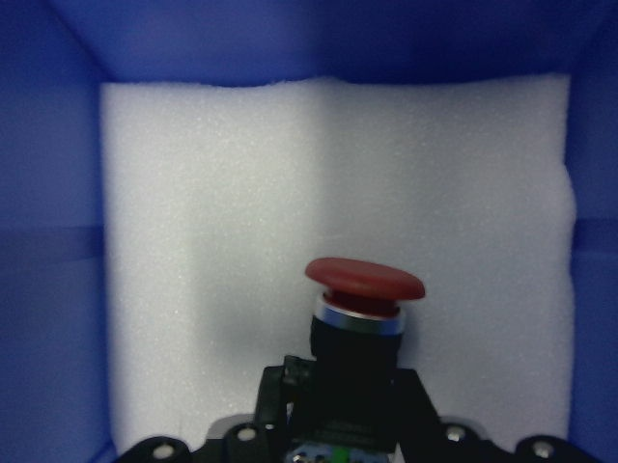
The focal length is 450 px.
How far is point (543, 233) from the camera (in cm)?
16.1
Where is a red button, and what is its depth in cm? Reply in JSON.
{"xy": [364, 280], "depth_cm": 13.7}
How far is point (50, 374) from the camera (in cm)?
13.9
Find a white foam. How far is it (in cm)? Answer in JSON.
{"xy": [290, 193], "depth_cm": 16.6}
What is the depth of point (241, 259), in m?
0.167
